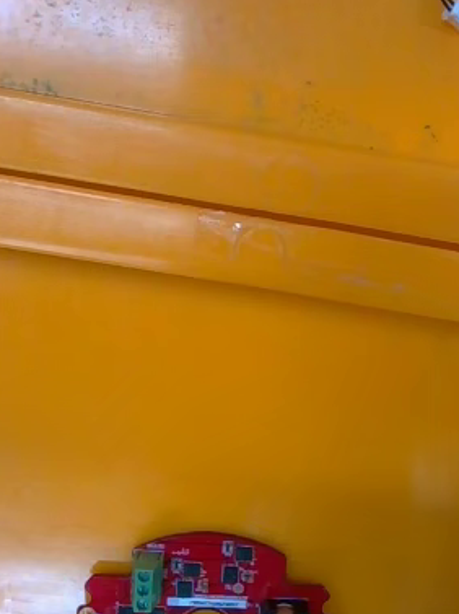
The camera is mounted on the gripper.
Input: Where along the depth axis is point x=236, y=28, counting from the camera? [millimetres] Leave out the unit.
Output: 189
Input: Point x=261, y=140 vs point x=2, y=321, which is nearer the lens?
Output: point x=261, y=140
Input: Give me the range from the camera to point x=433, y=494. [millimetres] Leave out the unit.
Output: 215
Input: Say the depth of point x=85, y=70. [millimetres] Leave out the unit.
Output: 192
